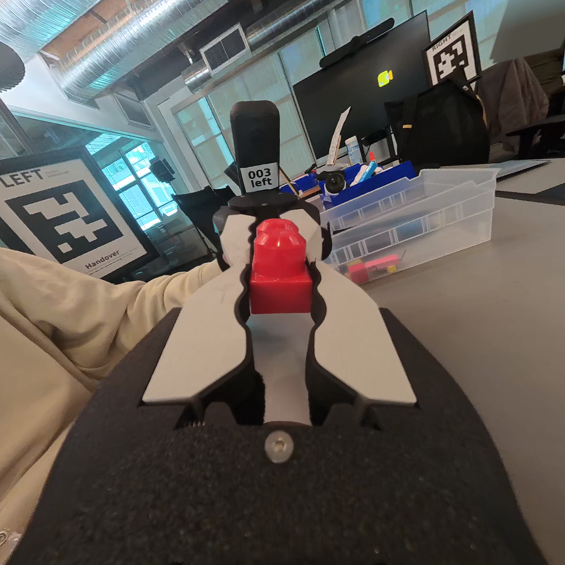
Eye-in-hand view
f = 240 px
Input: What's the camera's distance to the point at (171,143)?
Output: Around 4592 millimeters.
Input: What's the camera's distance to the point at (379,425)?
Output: Around 58 millimeters.
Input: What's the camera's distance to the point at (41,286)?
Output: Around 364 millimeters.
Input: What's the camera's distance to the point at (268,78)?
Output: Around 4330 millimeters.
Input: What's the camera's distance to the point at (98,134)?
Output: Around 3695 millimeters.
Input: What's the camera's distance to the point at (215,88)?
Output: Around 4424 millimeters.
